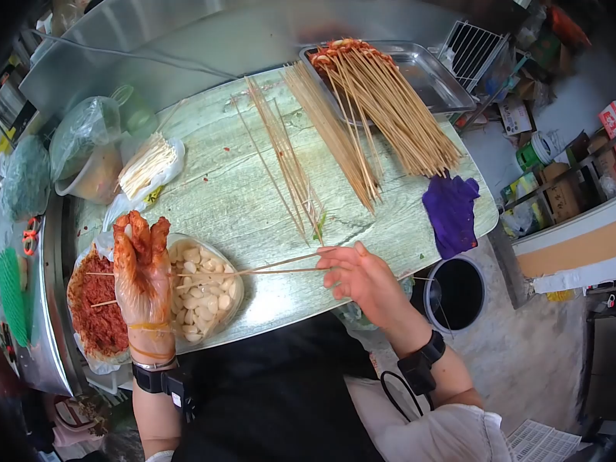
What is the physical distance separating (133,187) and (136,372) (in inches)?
12.93

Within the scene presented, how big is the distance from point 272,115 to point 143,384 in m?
0.512

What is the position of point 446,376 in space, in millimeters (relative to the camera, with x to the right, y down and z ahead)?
(192, 208, 246)

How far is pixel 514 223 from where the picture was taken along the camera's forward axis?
1.119 meters

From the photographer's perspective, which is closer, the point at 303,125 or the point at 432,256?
the point at 432,256

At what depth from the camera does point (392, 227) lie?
38.2 cm

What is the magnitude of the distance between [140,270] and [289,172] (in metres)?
0.285

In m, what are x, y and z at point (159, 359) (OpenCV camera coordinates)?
(-0.186, 0.157, 0.218)

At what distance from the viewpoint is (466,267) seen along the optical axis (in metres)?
0.773

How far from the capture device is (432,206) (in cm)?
38.1

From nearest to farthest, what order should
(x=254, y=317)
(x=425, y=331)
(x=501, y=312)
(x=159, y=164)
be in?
(x=425, y=331)
(x=254, y=317)
(x=159, y=164)
(x=501, y=312)

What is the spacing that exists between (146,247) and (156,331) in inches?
3.92

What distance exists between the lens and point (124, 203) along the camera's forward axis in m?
0.365

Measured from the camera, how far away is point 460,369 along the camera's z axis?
0.827 feet

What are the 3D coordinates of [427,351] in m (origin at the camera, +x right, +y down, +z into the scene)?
(0.160, 0.164, 0.261)

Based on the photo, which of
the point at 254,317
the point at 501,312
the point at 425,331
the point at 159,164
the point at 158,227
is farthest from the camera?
the point at 501,312

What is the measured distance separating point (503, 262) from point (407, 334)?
1.090m

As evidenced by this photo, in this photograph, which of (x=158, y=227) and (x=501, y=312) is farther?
(x=501, y=312)

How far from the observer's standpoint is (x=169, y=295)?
0.833 feet

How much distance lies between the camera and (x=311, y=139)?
0.427 meters

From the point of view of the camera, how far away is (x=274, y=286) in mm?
358

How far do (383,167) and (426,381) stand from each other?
36.0 centimetres
